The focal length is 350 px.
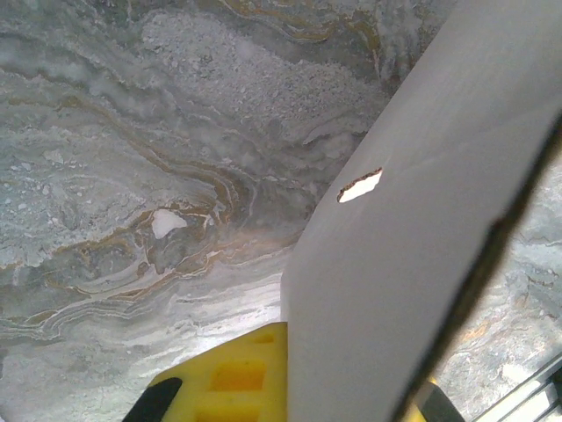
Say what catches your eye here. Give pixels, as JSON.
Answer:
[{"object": "white card", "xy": [413, 264]}]

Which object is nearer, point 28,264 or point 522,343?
point 28,264

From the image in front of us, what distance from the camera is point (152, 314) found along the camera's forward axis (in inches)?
9.04

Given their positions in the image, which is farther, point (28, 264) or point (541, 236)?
point (541, 236)

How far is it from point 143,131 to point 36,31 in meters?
0.078

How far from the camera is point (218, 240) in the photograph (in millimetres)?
237

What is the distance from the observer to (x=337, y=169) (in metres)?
0.258

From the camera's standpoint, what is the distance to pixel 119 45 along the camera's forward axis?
209mm

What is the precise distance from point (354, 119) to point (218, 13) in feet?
0.387

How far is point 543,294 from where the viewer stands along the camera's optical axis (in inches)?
12.99

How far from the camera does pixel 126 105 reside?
0.214m

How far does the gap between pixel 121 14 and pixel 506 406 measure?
1.492 ft

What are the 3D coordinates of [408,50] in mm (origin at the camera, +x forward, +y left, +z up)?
(265, -96, 124)

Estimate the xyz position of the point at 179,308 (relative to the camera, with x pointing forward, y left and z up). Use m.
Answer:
(0.234, 0.072, -0.066)

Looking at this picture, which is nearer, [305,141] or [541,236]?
[305,141]

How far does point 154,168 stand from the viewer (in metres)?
0.222

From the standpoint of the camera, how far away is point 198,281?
0.236 meters

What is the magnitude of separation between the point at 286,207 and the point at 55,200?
147mm
